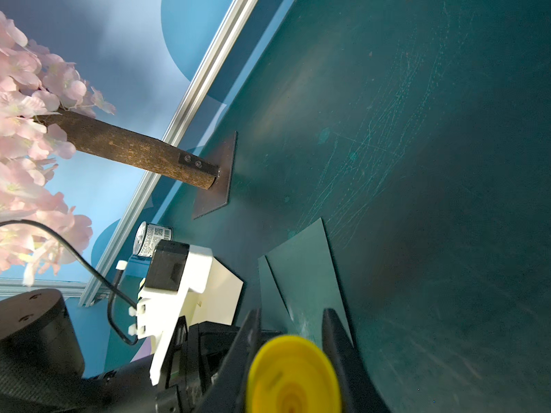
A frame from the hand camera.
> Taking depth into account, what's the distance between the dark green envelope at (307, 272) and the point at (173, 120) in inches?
18.3 inches
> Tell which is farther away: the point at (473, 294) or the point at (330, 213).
The point at (330, 213) is deeper.
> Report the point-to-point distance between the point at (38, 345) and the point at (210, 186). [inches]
Around 13.3 inches, point to point.
